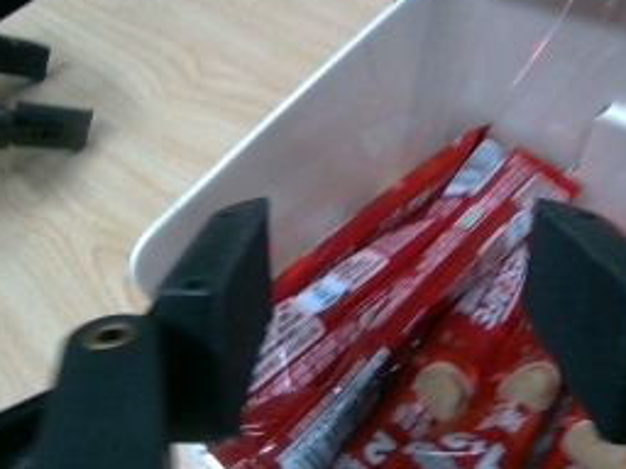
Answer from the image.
How far apart, point to point, are point (402,145) and the white box near (319,181)? I need it in millimetres. Just about 39 mm.
Say the depth of the white box near (319,181). I need it in millimetres. It's roughly 154 mm from the lens.
i need the depth for point (346,74)
I need it in millimetres. 141 mm.
does point (546,159) exceed 75 mm in distance from the camera yes
How far back from the lens is point (309,265)? I need it in millimetres. The depth is 154 mm.
For this image, is the camera closer to point (602,54) or not, when compared with point (402,145)? yes
Which is closer to where the photo was taken from, point (465,186) or point (204,255)? That would be point (204,255).
How far is point (309,265) located from point (602,54)? I need it in millimetres. Around 104 mm, point to point.
